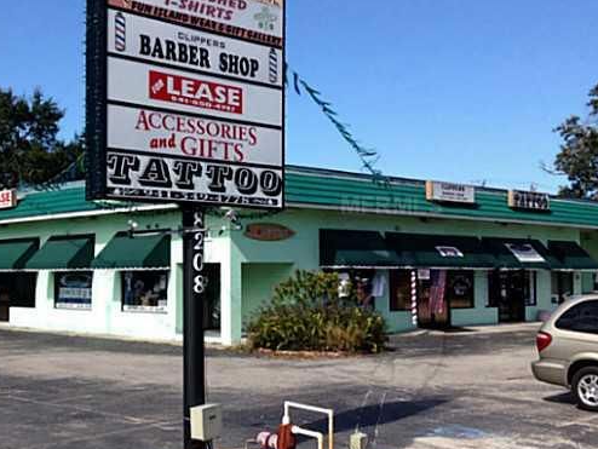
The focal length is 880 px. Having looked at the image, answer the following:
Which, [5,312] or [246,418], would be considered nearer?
[246,418]

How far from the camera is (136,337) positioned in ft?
88.4

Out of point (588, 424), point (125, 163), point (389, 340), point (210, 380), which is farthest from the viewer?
point (389, 340)

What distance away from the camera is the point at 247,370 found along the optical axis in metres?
18.1

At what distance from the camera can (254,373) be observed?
58.0 ft

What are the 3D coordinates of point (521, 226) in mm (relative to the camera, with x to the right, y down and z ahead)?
(8447, 82, 34085)

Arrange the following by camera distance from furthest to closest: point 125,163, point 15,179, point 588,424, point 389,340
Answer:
1. point 15,179
2. point 389,340
3. point 588,424
4. point 125,163

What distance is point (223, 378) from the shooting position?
55.0ft

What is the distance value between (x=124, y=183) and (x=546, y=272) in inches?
1179

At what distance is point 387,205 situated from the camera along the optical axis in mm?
27377

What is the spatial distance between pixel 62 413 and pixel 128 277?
15.6 meters

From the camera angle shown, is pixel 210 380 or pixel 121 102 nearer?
pixel 121 102

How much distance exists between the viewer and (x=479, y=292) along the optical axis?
32380 millimetres

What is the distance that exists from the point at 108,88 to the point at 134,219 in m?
18.9

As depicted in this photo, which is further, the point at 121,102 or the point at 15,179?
the point at 15,179

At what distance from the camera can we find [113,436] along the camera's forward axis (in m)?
10.7

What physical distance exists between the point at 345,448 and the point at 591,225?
28346 millimetres

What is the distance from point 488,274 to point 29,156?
128 ft

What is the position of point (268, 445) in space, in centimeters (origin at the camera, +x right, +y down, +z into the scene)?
(-30, 211, 841)

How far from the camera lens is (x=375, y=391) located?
48.8ft

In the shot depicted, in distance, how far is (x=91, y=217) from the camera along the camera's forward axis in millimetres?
28608

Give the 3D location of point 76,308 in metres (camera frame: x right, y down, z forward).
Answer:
(-7.63, 2.87, 29.74)

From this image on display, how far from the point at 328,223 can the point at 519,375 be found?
10.5 metres
